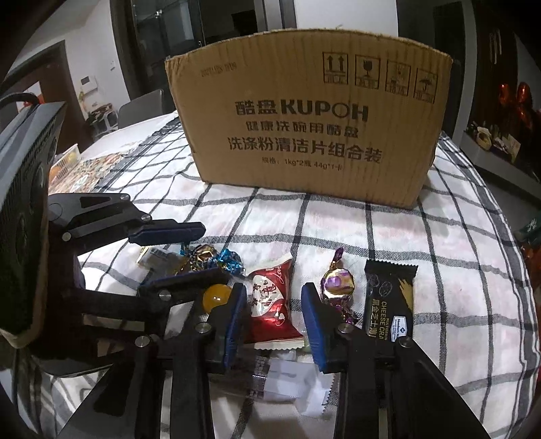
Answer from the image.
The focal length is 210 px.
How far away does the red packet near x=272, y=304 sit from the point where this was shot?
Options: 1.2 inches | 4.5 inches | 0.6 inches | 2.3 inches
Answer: 4.5 inches
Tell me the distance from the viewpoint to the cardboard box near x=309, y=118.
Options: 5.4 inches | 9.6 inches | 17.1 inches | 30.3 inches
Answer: 5.4 inches
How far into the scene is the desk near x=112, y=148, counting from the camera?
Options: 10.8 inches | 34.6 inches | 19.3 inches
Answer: 19.3 inches
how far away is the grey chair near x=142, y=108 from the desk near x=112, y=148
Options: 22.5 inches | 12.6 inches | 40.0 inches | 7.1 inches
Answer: 12.6 inches
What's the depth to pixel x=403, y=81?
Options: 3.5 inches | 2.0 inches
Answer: 3.5 inches
